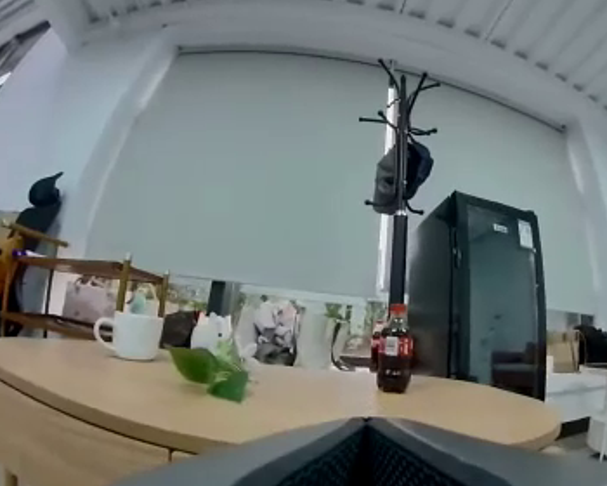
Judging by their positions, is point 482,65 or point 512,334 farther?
point 482,65

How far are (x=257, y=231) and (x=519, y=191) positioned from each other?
5.864ft

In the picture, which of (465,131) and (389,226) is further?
(465,131)

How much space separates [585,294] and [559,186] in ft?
3.011

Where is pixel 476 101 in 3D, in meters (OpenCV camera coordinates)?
(1.332, -1.244, 1.791)

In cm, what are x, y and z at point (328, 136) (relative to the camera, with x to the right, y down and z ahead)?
(14.0, -67.8, 165.2)

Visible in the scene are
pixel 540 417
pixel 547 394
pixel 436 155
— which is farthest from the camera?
pixel 436 155

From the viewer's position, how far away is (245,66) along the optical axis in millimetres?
1919

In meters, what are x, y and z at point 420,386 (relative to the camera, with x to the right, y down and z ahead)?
(0.238, 0.300, 0.456)

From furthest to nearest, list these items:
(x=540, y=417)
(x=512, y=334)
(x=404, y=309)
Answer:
(x=512, y=334) > (x=404, y=309) > (x=540, y=417)

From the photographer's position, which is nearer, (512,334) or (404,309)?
(404,309)

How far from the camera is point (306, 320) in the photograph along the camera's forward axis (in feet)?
3.543

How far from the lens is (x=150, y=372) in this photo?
1.325ft

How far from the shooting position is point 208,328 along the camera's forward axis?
1110 mm

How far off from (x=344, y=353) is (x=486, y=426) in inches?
45.69

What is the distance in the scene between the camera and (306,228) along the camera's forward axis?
1.441m

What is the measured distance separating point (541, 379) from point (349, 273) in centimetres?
99.6

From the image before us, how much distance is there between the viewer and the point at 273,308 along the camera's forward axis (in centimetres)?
115.5

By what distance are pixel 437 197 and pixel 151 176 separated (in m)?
1.749

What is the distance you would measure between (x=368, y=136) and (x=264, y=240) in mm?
942

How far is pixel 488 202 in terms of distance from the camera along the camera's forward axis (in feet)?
2.565

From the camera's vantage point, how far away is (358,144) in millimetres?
1626

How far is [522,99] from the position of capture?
173.4 centimetres
